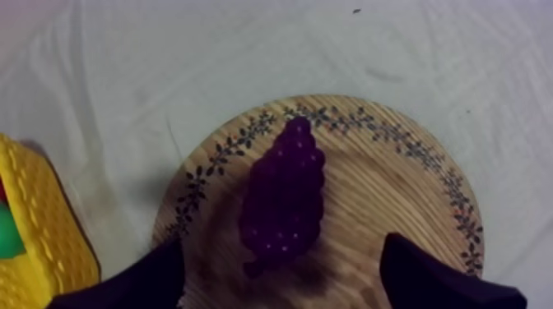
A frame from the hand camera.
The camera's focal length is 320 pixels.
nearer the camera? the point at x=478, y=176 or the point at x=95, y=140
(A) the point at x=95, y=140 (B) the point at x=478, y=176
Answer: (B)
Depth reading at the grapes at x=284, y=193?
(A) 17.7 centimeters (B) 29.0 centimeters (C) 6.6 centimeters (D) 10.8 centimeters
Answer: (B)
When you look at this picture and think about how far things are from the camera, which would you say is nearer, the board at x=388, y=189 or the point at x=72, y=14?
(A) the point at x=72, y=14 (B) the board at x=388, y=189
Answer: (B)
